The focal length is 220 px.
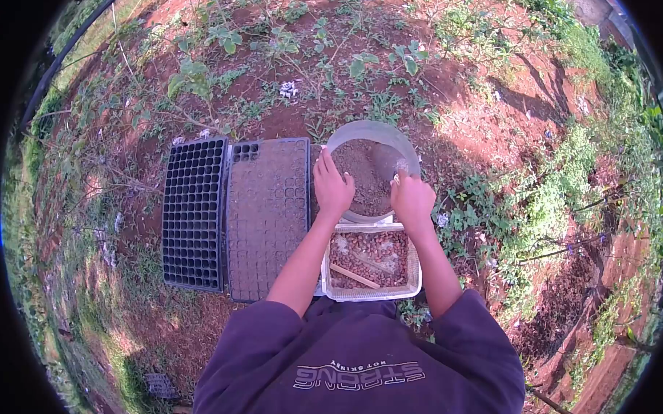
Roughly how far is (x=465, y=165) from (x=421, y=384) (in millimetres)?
1702

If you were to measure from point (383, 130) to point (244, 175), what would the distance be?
450mm

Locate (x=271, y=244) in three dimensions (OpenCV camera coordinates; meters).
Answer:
(-0.181, 0.112, 0.653)

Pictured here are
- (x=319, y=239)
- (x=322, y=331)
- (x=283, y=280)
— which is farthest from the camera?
(x=319, y=239)

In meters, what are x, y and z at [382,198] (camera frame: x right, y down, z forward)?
(0.141, -0.024, 0.603)

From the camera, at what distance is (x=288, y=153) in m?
0.693

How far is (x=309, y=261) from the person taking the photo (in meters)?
0.386

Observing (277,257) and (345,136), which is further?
(277,257)

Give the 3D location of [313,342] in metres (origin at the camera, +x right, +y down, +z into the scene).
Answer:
(-0.028, 0.197, 0.281)

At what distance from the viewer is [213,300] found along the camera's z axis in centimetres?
139.8

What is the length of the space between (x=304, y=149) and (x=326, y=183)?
25.3 centimetres

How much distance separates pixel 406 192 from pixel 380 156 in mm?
228

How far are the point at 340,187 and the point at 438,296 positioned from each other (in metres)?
0.306

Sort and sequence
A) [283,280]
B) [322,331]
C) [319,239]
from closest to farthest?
[322,331] → [283,280] → [319,239]

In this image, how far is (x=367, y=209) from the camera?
0.586 metres

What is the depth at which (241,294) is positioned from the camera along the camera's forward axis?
0.630 m

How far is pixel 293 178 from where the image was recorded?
2.238ft

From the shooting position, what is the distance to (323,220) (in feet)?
1.486

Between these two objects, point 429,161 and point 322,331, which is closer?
point 322,331

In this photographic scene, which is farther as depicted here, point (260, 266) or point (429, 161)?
point (429, 161)

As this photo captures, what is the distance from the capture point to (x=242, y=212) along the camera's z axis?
0.669m

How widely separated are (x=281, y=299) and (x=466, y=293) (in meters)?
0.332

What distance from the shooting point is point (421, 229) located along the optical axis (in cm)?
37.3
